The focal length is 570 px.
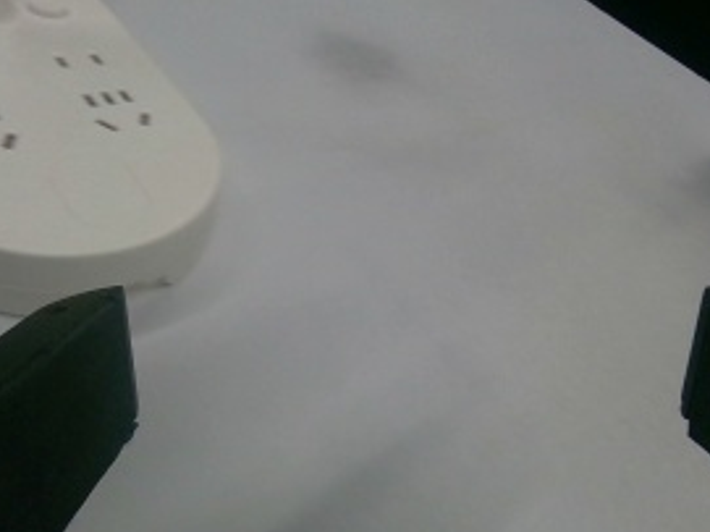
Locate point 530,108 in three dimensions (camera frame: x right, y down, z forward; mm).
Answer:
(118, -106, 381)

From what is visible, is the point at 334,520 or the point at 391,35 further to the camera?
the point at 391,35

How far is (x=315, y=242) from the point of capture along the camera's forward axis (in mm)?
230

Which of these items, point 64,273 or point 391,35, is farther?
point 391,35

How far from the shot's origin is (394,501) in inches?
6.60

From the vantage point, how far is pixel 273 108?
284mm

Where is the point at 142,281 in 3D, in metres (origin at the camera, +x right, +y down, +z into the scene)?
(-0.066, 0.005, 0.175)

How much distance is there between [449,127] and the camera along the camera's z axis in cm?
32.9

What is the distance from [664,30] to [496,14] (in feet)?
0.916

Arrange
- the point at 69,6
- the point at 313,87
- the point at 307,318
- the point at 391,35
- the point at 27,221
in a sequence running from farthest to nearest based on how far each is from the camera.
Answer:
the point at 391,35 → the point at 313,87 → the point at 69,6 → the point at 307,318 → the point at 27,221

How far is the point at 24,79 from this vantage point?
0.631 ft

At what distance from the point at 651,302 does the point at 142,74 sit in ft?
0.828

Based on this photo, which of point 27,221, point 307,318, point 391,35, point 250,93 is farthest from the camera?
point 391,35

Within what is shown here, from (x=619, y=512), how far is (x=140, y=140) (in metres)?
0.206

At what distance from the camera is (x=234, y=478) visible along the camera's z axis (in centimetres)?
15.7

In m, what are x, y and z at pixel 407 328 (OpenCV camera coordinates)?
(0.020, 0.024, 0.215)

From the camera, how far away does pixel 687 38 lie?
2.055 ft

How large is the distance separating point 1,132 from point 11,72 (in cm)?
3.3

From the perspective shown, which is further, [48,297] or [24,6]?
[24,6]

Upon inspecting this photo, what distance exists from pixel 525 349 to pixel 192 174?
5.67 inches

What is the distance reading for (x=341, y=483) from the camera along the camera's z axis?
0.167m

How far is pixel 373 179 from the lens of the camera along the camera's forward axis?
0.891 ft

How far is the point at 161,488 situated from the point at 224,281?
7.5cm
